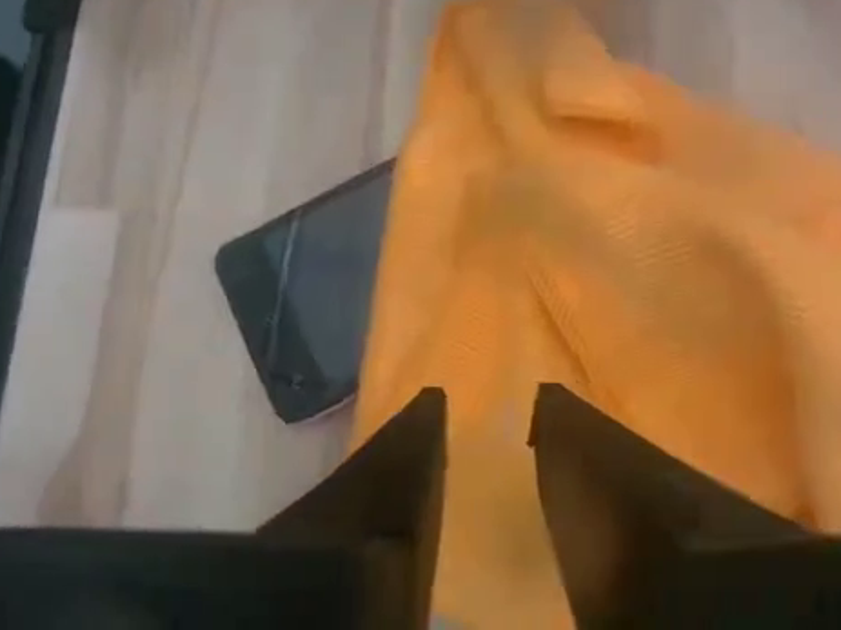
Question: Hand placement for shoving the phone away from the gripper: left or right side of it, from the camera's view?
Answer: right

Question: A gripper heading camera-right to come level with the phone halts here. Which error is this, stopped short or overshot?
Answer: overshot

